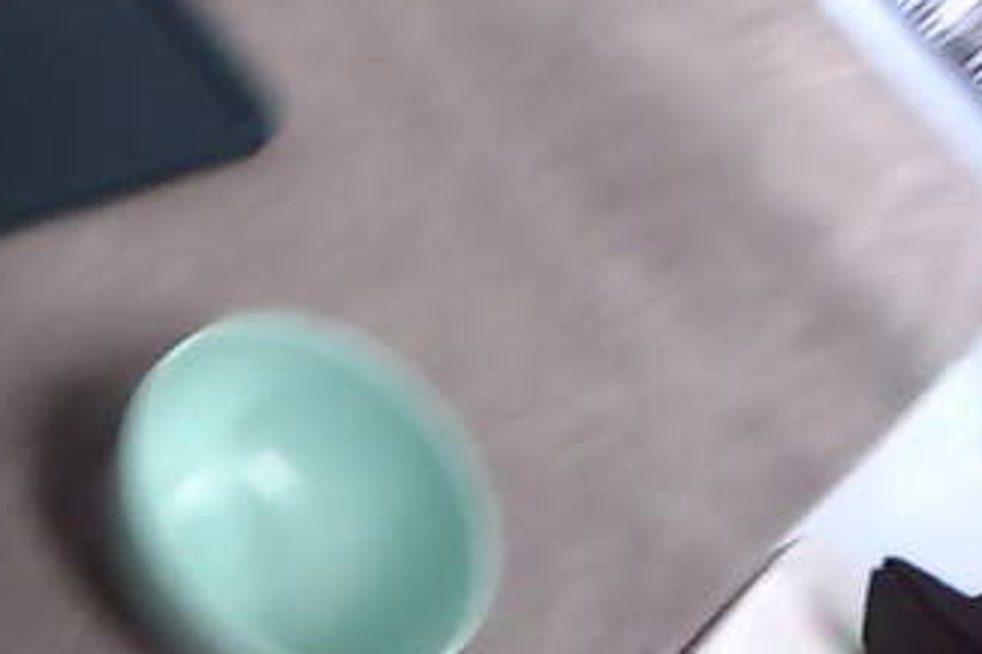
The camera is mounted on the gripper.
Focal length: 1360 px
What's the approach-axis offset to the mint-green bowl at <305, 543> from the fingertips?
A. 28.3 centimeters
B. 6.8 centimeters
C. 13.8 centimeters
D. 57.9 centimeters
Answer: A.
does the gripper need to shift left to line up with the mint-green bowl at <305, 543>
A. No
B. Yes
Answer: B.
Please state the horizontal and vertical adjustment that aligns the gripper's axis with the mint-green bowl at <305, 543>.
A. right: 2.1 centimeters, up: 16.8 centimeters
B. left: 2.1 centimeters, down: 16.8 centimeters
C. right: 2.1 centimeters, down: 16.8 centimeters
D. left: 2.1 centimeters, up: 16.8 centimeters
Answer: B.
